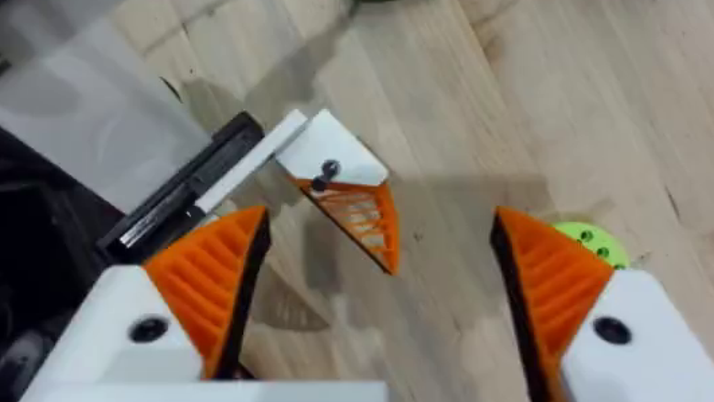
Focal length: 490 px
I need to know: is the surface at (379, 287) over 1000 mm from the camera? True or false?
False.
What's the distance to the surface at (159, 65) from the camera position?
It's roughly 433 mm from the lens.
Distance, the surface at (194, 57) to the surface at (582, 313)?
It comes to 397 mm.
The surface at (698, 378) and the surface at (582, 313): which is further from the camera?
That would be the surface at (582, 313).
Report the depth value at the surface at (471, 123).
Depth: 412 mm.
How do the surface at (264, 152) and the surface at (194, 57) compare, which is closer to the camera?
The surface at (264, 152), it seems.
